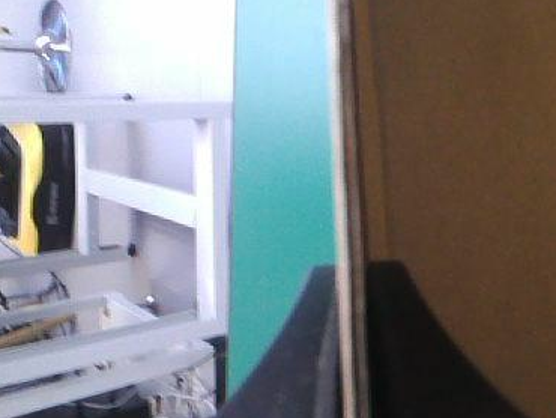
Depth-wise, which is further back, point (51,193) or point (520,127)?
Point (51,193)
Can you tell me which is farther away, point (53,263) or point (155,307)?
Point (53,263)
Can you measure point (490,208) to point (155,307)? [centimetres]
224.1 centimetres
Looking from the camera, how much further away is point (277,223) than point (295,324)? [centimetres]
48.1 centimetres
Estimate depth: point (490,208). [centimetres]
16.2 centimetres
